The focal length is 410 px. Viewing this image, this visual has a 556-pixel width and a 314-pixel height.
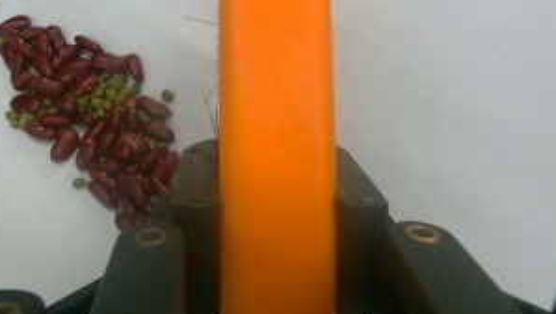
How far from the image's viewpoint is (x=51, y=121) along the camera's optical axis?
0.17m

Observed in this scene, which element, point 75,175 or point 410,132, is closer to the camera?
point 75,175

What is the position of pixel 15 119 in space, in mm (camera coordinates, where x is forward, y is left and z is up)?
(168, 116, 17)

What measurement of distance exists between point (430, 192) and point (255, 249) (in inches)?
5.76

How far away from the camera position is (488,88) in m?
0.21

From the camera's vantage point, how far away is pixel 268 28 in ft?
0.23

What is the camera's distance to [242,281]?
2.68 inches

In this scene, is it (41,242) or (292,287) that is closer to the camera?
(292,287)

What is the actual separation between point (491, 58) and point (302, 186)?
19.2cm

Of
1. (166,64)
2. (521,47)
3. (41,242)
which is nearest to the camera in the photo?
(41,242)

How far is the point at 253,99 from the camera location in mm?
67

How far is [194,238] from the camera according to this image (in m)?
0.07

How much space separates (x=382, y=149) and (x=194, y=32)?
106mm

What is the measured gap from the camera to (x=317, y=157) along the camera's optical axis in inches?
2.68

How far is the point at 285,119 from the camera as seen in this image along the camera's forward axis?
67 millimetres

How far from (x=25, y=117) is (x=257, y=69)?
0.485 feet

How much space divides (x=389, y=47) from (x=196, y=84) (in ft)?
0.32

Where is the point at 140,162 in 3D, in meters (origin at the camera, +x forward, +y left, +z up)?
(0.171, 0.060, -0.002)

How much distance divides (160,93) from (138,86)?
1.1 cm

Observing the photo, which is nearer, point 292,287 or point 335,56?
point 292,287

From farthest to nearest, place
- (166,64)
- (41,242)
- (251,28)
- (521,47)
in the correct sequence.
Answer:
(521,47) → (166,64) → (41,242) → (251,28)

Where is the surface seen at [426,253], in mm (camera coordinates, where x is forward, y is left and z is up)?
(68, -24, -16)

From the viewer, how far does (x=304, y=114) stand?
0.07 m
